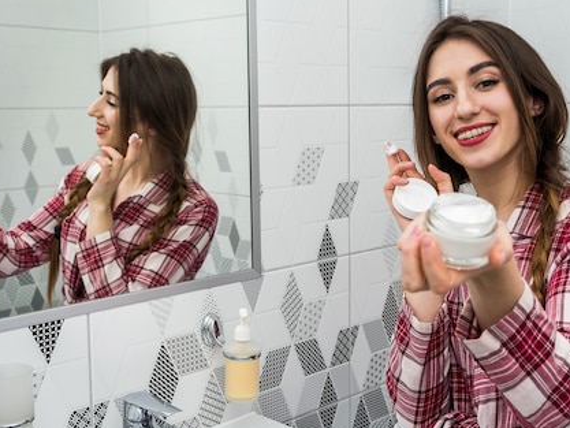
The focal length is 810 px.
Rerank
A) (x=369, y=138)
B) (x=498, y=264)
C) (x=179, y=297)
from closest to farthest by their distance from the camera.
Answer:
(x=498, y=264) < (x=179, y=297) < (x=369, y=138)

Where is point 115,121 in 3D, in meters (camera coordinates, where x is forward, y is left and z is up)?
(1.35, 0.28, 0.15)

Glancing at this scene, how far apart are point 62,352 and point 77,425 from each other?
0.43 ft

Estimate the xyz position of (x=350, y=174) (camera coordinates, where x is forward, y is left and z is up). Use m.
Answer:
(1.76, -0.14, 0.09)

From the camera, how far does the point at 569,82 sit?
2.04 meters

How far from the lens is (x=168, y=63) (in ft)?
4.64

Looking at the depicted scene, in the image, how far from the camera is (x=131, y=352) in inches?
54.4

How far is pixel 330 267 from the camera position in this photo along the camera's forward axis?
1734mm

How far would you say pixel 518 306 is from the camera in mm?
884

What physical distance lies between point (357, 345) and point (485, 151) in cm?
69

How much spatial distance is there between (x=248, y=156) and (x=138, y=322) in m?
0.38

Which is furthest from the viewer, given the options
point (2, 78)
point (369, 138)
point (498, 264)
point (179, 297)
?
point (369, 138)

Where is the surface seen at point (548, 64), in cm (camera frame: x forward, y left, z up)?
(207, -68, 39)

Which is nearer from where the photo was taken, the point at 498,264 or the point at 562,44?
the point at 498,264

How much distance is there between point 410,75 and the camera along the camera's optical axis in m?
1.87

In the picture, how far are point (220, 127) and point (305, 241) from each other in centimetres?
32

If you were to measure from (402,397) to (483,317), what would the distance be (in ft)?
1.45

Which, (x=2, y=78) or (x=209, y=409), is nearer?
(x=2, y=78)

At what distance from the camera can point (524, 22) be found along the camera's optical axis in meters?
2.11

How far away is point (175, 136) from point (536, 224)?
0.64 m

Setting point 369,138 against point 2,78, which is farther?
point 369,138

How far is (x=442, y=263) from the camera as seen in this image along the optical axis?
779mm

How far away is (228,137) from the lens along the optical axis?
59.7 inches
